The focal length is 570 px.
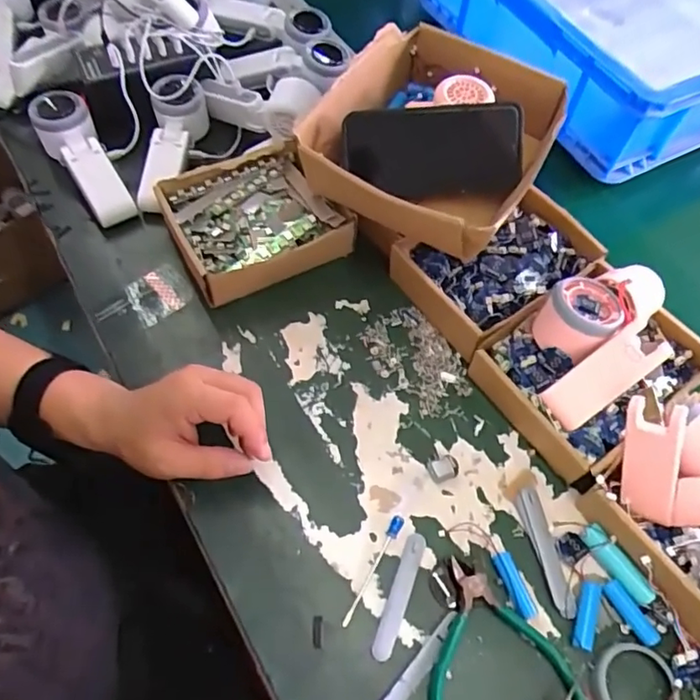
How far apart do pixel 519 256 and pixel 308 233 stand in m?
0.212

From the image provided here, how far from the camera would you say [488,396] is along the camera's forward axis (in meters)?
0.519

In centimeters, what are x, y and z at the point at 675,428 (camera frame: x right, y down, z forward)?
(24.1, 5.8, 42.4)

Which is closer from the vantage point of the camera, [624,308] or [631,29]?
[624,308]

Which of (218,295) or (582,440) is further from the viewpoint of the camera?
(218,295)

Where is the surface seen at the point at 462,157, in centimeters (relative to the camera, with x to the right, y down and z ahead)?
(11.1, -19.2, 56.9)

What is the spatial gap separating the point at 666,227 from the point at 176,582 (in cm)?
77.0

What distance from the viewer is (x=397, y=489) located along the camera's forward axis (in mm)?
484

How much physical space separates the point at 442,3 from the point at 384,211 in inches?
17.40

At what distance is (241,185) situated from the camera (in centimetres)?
59.2

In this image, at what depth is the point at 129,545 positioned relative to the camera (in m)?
0.590

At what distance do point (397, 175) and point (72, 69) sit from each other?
14.93 inches

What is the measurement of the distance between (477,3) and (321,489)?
642 mm

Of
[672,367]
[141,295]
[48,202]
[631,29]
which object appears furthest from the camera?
[631,29]

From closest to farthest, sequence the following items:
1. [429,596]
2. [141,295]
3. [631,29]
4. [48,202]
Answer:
1. [429,596]
2. [141,295]
3. [48,202]
4. [631,29]

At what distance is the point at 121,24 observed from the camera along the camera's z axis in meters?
0.655

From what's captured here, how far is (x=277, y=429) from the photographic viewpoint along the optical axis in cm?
50.8

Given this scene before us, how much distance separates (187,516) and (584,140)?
57.8 centimetres

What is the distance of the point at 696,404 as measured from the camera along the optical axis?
47.2 centimetres

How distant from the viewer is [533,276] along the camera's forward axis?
55.9cm

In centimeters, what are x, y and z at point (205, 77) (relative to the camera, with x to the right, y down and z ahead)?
(-16.6, -31.2, 65.6)

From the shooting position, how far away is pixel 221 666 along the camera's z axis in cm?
56.0

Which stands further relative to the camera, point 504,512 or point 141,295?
point 141,295
